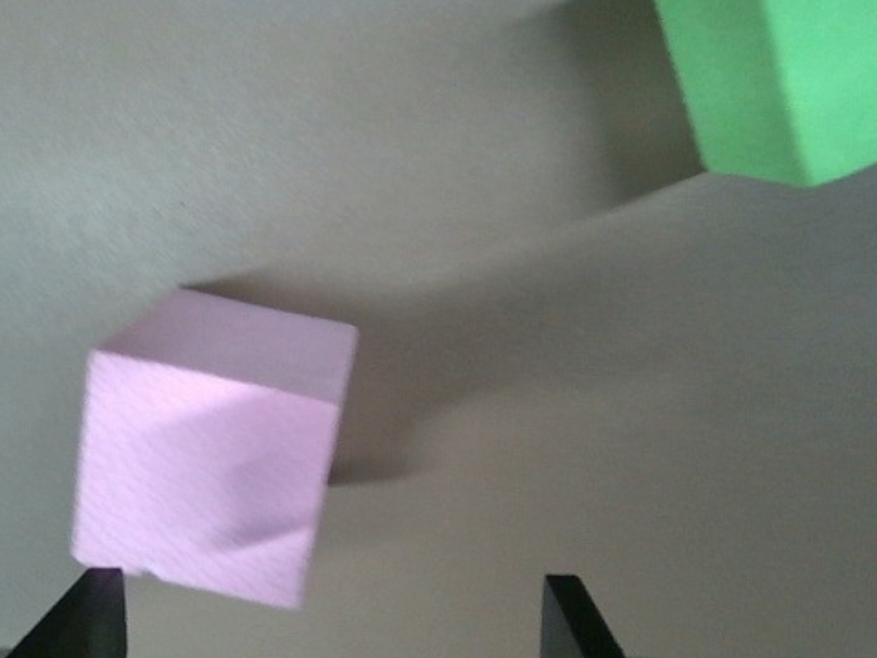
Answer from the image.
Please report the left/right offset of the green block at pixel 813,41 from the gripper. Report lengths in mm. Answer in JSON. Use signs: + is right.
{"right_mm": 98}

